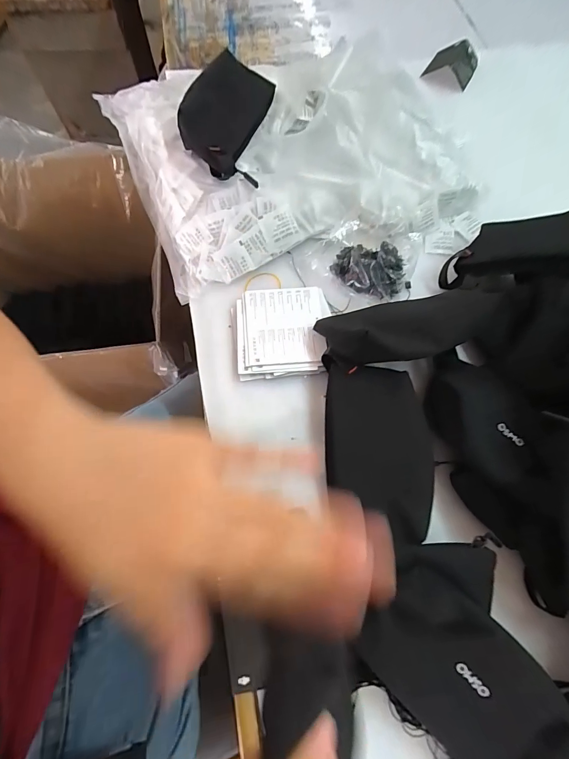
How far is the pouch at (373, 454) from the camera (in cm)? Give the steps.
Endpoints: (396, 371), (396, 545)
Physical size ~ 17.7 cm
Apparent size = 545 - 371 = 174 px
Focal length ~ 360 px
Depth = focal length * physical size / apparent size = 360 * 17.7 / 174 = 36.6 cm
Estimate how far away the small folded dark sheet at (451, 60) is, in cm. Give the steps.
Endpoints: (420, 78), (470, 42)
Physical size ~ 11.0 cm
Apparent size = sqrt((470 - 420)**2 + (78 - 42)**2) = 62 px
Depth = focal length * physical size / apparent size = 360 * 11.0 / 62 = 63.9 cm
